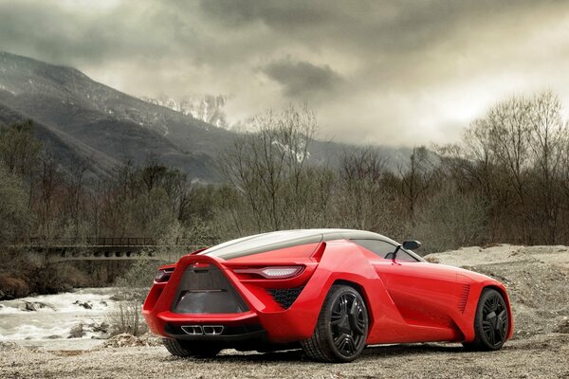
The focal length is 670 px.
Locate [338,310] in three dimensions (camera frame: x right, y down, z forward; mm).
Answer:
(534, 1206, 6691)

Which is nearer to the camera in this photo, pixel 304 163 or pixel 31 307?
pixel 304 163

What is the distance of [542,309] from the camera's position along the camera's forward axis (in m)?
16.6

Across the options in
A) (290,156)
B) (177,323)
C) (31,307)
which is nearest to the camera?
(177,323)

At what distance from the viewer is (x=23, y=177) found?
7494 cm

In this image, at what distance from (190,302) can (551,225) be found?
49332 mm

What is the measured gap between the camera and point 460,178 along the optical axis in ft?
214

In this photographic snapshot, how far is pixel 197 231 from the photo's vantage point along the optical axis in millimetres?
43656

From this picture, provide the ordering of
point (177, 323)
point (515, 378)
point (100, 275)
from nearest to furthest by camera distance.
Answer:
point (515, 378), point (177, 323), point (100, 275)

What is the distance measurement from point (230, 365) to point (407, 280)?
2.30 m

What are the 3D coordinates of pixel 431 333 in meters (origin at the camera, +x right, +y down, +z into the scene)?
(1.73, 1.71, 7.94)

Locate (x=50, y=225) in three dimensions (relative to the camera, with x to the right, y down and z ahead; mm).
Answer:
(-25125, 3924, 72125)

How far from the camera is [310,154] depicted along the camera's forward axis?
3081 centimetres

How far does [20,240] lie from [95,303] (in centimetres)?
1266

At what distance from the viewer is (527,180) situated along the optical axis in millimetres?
56062

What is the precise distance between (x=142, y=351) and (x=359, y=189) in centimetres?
2871

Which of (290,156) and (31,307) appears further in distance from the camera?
(31,307)

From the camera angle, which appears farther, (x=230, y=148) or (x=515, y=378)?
(x=230, y=148)

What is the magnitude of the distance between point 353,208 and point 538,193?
25193 millimetres

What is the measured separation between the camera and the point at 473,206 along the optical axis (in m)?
53.3

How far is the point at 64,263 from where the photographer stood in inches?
2697

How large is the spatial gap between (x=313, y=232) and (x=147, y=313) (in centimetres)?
202

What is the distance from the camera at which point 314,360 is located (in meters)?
6.77
